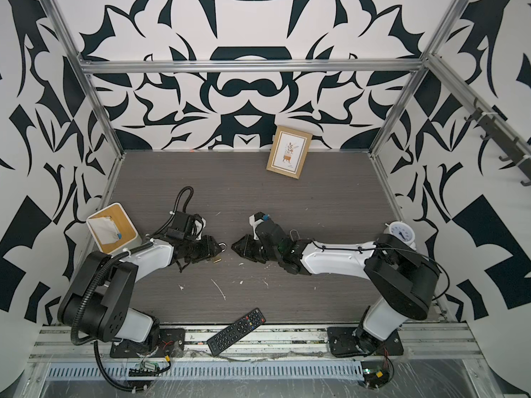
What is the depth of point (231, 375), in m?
0.711
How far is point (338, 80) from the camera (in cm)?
103.0
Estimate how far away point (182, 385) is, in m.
0.694
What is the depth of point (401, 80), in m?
1.018
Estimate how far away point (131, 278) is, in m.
0.471
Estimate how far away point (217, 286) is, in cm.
86.3
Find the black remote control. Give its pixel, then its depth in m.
(222, 341), 0.740 m
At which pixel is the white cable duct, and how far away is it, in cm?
(169, 370), 71.4 cm
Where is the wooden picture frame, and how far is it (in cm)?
(288, 148), 111.8 cm
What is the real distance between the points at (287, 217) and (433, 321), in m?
0.527
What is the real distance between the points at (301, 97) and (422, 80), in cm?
42.9
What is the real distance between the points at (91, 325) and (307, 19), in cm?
96.9
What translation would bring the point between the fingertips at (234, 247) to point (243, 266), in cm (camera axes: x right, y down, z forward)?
3.3, 7.0, 2.4
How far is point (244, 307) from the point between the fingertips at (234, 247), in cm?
18.1
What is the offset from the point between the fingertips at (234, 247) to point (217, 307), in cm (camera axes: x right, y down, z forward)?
-5.1, 17.1, -5.3
